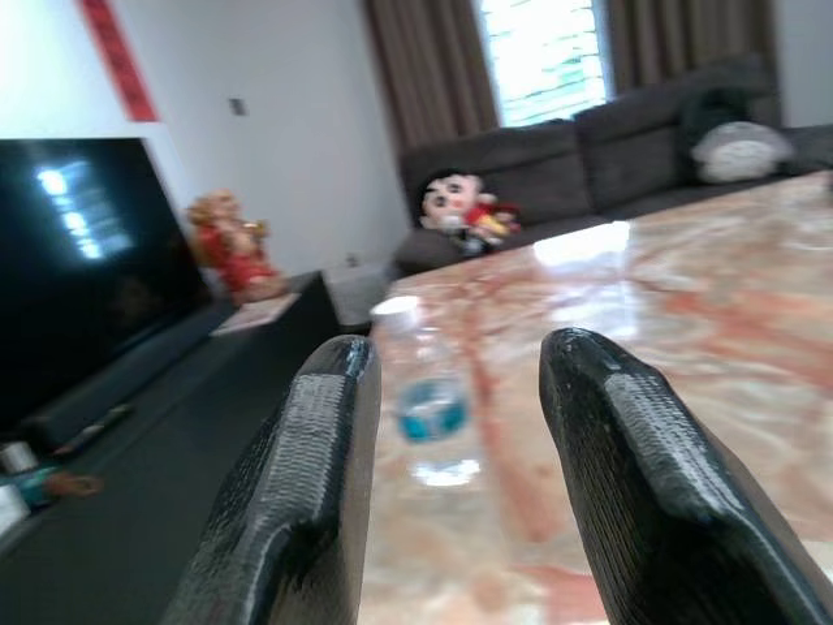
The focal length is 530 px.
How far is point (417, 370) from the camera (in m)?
0.355
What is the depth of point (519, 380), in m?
0.498
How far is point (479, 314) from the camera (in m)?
0.696
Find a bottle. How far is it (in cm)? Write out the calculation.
Pixel: (432, 413)
Endpoints: (404, 297), (452, 486)
Size in pixels = √((452 - 404)² + (486 - 297)²) = 195 px
Real size ≈ 13.9 cm
Distance = focal length · real size / size in pixels = 530 · 13.9 / 195 = 37.8 cm
